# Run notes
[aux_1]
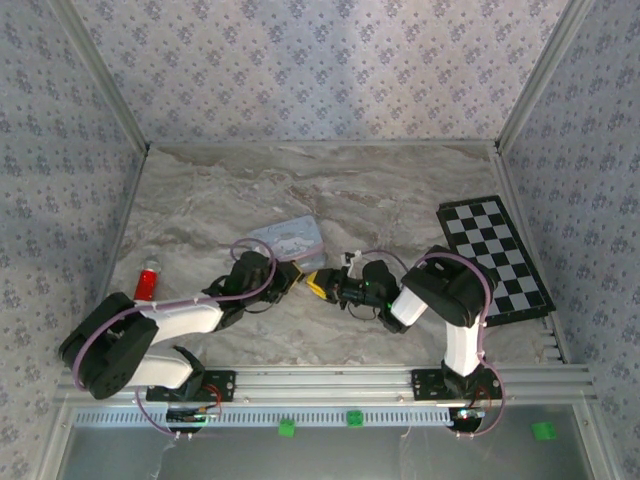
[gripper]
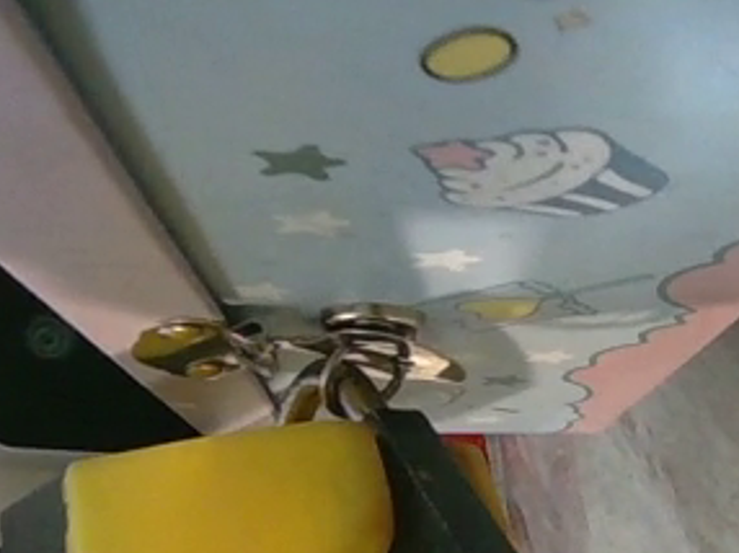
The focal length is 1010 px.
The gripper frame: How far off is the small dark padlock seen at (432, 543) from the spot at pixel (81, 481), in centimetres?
4.1 centimetres

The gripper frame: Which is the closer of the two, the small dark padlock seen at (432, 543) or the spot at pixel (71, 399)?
the small dark padlock seen at (432, 543)

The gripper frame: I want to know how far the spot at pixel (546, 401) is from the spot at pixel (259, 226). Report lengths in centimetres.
7.0 centimetres

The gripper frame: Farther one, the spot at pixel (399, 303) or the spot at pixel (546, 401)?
the spot at pixel (546, 401)

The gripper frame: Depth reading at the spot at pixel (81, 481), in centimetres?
11.4 centimetres

